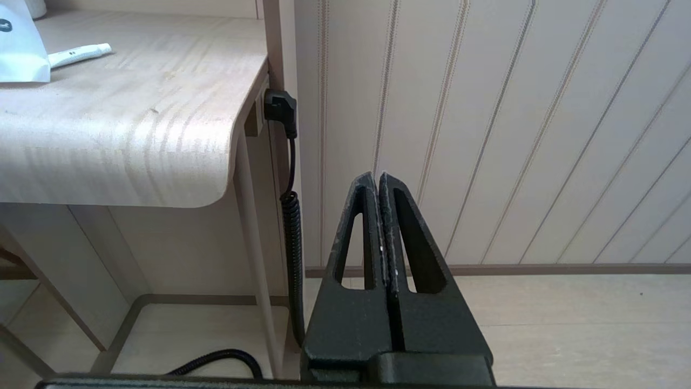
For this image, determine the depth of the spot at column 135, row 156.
About 24.5 centimeters.

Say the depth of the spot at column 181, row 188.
About 25.0 centimeters.

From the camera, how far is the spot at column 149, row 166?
About 24.6 centimeters.

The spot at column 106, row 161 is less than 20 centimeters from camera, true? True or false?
False.

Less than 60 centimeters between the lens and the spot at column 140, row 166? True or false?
True.

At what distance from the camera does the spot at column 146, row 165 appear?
About 24.6 centimeters.

